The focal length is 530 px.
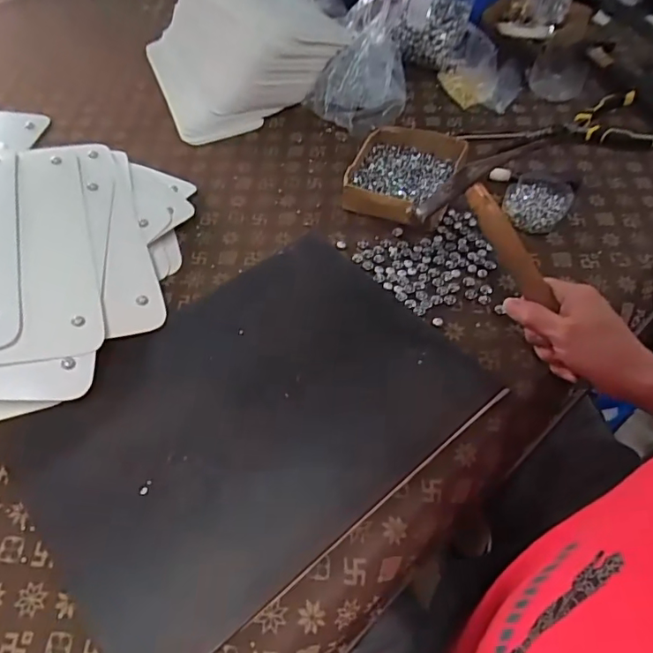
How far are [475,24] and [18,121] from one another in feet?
2.295

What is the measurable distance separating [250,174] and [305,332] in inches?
10.70

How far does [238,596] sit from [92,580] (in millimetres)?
120

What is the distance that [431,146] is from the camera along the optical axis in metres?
0.701

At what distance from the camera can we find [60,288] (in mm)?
513

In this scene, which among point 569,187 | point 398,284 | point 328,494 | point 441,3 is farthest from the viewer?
point 441,3

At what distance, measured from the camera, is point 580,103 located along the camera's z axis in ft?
2.515

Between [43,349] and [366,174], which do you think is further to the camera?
[366,174]

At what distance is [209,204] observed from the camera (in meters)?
0.683

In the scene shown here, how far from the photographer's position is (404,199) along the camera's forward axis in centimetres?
65.0

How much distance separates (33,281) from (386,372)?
0.351 meters

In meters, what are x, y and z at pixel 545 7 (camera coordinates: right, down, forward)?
(0.356, -0.517, 0.864)

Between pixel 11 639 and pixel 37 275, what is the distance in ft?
1.015

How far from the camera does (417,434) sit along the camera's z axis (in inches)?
19.28

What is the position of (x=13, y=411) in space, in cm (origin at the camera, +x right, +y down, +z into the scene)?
(-28.9, 7.9, 49.2)

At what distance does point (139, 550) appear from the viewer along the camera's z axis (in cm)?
43.7

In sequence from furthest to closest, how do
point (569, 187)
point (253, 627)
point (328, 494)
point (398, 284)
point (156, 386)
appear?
point (569, 187) > point (398, 284) > point (156, 386) > point (328, 494) > point (253, 627)

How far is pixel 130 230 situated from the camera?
59.8 cm

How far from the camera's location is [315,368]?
53.2cm

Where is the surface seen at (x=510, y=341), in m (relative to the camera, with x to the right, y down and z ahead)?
(0.189, 0.015, 0.546)

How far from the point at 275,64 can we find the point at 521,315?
49.6 cm

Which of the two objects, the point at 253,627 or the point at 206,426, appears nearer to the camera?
the point at 253,627

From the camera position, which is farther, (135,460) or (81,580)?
(135,460)
